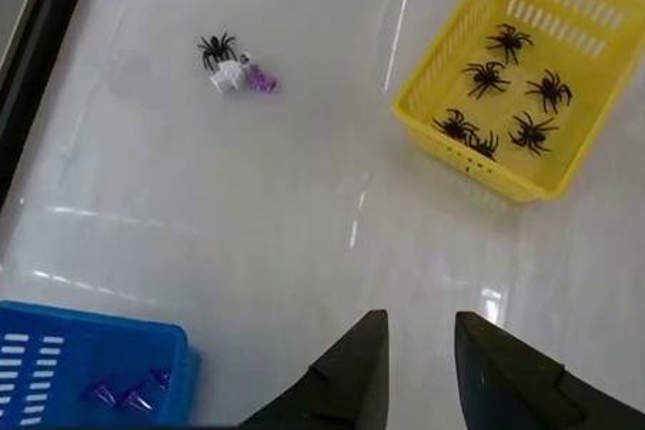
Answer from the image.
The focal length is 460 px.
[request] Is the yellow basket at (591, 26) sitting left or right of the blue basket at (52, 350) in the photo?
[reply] right
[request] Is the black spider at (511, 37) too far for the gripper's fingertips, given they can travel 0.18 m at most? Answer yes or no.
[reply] yes
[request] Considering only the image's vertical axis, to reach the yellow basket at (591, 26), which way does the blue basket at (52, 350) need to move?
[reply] up
